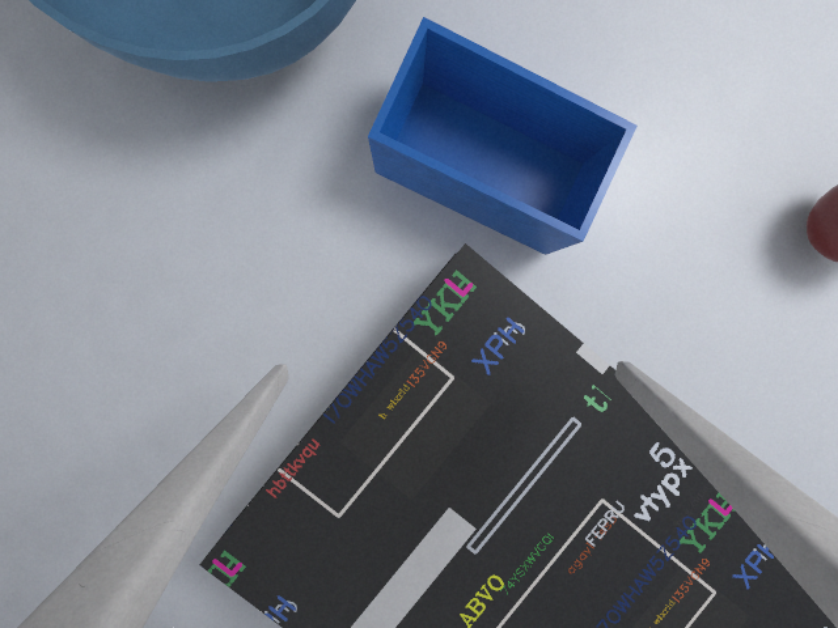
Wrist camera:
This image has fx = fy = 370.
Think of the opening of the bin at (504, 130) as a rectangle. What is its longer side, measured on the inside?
85 mm

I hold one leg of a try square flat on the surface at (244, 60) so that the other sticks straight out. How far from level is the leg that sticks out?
8 degrees

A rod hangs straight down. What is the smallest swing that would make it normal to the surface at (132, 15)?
42 degrees

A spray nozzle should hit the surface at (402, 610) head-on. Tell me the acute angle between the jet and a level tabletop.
90 degrees

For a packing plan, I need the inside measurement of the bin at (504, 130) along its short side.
43 mm

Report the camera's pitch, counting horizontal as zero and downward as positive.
87 degrees

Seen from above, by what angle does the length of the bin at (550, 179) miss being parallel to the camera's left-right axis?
25 degrees

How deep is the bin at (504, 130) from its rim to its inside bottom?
35 mm

